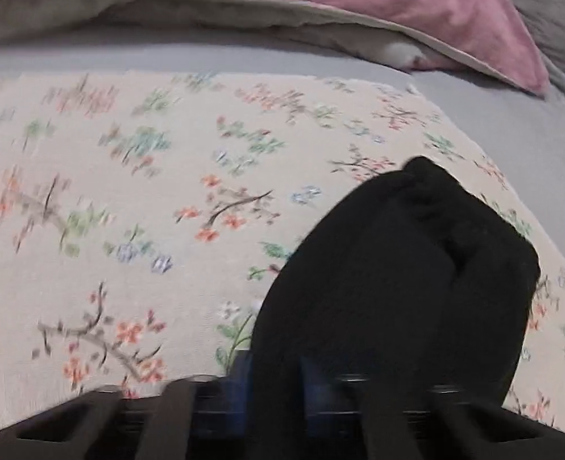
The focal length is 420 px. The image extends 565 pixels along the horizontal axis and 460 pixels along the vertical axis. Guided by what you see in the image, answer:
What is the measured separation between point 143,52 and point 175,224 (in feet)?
0.691

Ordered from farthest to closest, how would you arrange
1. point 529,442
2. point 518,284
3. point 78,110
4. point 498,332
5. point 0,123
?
point 78,110, point 0,123, point 518,284, point 498,332, point 529,442

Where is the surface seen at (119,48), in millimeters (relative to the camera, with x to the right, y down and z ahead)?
(-142, -161, 331)

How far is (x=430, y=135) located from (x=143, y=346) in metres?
0.303

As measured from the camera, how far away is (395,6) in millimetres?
415

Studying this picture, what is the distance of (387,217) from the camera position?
21.6 centimetres

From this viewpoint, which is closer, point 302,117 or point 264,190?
point 264,190

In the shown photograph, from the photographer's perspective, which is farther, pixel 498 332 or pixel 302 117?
pixel 302 117

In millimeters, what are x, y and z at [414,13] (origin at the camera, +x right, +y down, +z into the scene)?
(151, -252, 431)

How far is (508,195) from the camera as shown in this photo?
33.2 centimetres

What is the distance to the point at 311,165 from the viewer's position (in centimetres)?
27.7

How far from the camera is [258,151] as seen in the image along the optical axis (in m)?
0.273

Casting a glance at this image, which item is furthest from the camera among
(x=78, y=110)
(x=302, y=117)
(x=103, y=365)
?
(x=302, y=117)

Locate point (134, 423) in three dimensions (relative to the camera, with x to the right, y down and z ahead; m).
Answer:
(-0.030, 0.038, 0.075)

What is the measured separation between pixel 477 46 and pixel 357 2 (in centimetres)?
22.0

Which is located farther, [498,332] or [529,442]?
[498,332]

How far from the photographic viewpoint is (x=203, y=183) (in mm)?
237

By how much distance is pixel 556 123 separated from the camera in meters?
0.556

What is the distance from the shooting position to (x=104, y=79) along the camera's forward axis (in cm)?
29.0

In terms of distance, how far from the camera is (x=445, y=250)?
0.212 metres

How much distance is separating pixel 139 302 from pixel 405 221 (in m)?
0.138

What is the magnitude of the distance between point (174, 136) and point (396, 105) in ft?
0.725

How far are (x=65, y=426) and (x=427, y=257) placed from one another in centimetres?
17.5
